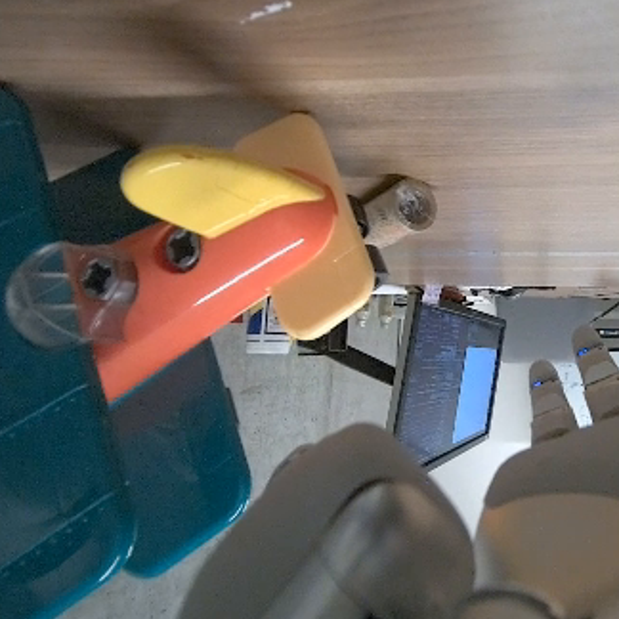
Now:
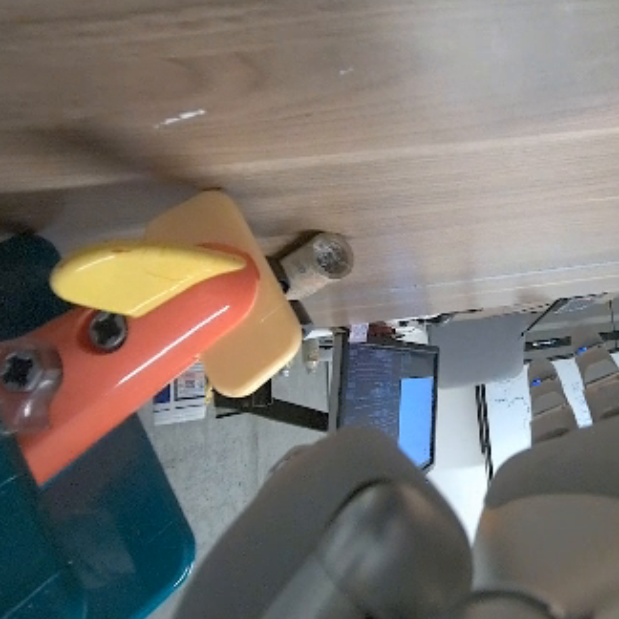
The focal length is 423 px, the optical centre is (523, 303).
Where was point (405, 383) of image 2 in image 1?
[471, 350]
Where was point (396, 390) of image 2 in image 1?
[461, 356]
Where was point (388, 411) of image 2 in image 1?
[451, 376]
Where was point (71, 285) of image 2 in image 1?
[142, 190]
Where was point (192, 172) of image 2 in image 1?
[280, 89]
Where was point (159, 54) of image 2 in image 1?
out of view
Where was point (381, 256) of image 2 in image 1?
[463, 213]
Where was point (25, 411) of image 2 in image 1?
[97, 321]
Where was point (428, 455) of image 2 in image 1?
[484, 425]
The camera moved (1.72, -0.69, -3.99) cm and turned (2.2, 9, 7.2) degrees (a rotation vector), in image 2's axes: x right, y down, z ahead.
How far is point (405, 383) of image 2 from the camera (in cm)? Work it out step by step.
Same point in image 1: (471, 350)
Lens distortion: small, but non-square pixels can throw off triangulation
Depth ≈ 116.9 cm
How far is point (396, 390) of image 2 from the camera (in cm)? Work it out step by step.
Same point in image 1: (461, 356)
Lens distortion: small, but non-square pixels can throw off triangulation
Depth ≈ 110.3 cm
